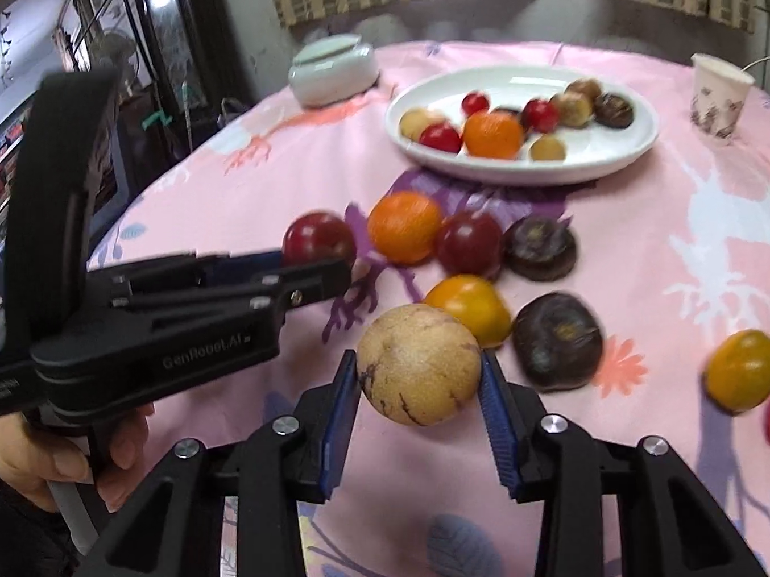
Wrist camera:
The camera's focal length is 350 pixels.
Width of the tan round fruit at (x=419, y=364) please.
1.6 inches

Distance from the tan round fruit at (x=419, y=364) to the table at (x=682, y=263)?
7.1 inches

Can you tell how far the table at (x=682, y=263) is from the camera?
6.9 inches

